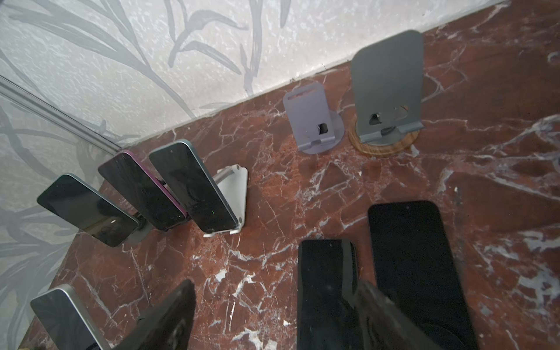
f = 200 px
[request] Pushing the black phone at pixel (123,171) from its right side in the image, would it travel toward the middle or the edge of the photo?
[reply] the edge
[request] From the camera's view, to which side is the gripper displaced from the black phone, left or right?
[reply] right
